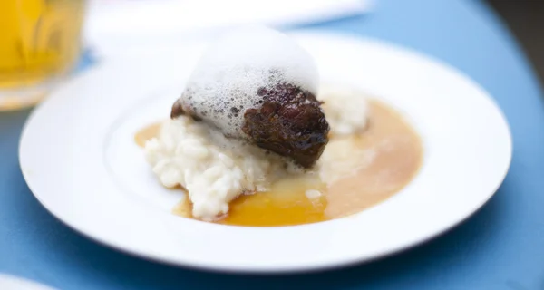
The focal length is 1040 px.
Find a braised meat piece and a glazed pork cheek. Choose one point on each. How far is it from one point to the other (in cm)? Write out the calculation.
Braised meat piece: at (288, 123), depth ≈ 55.4 cm
Glazed pork cheek: at (258, 93), depth ≈ 56.0 cm
Gap in the image plane ≈ 2.3 cm
Depth gap = 56.0 − 55.4 = 0.6 cm
Total distance = √(gap in the image plane² + depth gap²) = √(2.3² + 0.6²) = 2.4 cm
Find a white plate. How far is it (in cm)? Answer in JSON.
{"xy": [140, 207], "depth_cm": 52.3}
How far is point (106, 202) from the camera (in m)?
0.525
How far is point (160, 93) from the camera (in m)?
0.664
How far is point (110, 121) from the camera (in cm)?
61.9
